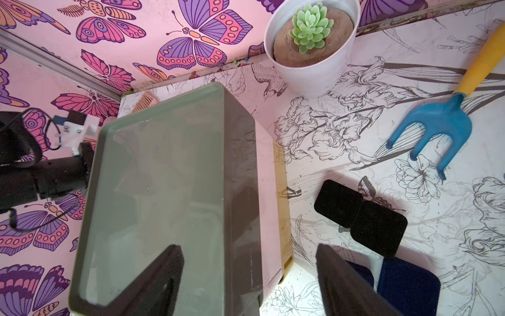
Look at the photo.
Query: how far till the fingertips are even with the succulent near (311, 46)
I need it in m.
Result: 0.223 meters more.
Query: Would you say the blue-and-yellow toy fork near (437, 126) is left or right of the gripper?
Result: That's right.
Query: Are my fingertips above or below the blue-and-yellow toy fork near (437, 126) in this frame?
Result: In the frame, the fingertips are below the blue-and-yellow toy fork near (437, 126).
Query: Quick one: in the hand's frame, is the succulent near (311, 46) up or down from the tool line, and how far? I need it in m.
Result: Shift 0.104 meters up.
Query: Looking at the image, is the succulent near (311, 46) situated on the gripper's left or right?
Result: Right for the succulent near (311, 46).
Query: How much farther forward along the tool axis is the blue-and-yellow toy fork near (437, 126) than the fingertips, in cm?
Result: 18.1 centimeters ahead.
